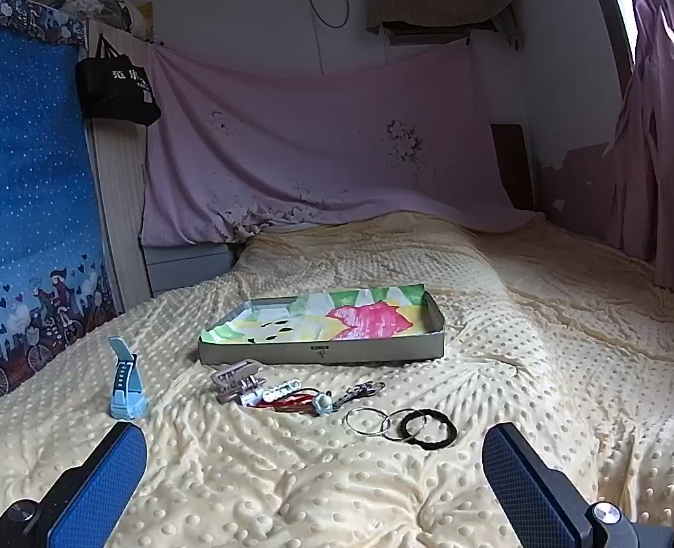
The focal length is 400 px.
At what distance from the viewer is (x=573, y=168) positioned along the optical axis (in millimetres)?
1453

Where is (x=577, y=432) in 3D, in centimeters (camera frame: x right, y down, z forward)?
(24.9, 15.4, 33.0)

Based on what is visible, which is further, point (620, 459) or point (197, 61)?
point (197, 61)

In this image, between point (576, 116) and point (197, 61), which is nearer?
point (576, 116)

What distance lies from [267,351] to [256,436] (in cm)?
16.3

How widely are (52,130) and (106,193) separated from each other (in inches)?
17.12

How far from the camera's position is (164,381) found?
0.489 meters

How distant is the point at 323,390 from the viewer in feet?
1.479

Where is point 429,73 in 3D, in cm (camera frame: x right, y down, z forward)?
(48.4, -102.9, 182.1)

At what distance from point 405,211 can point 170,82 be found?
1.397 metres

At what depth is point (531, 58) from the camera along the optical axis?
1.579m

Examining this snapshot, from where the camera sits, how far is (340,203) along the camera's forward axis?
1.636m

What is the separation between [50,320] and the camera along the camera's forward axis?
0.964 meters

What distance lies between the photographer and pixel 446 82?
1816mm

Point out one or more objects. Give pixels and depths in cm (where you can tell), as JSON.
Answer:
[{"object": "light blue watch", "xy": [127, 386], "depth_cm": 40.5}, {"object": "shallow tray", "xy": [321, 353], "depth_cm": 50.8}, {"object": "silvery hair clip", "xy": [236, 377], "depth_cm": 41.5}, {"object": "red cord", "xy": [288, 403]}]

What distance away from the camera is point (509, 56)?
5.715 feet

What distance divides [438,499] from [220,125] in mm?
1939

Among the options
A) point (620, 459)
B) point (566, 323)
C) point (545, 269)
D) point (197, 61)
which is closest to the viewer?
point (620, 459)
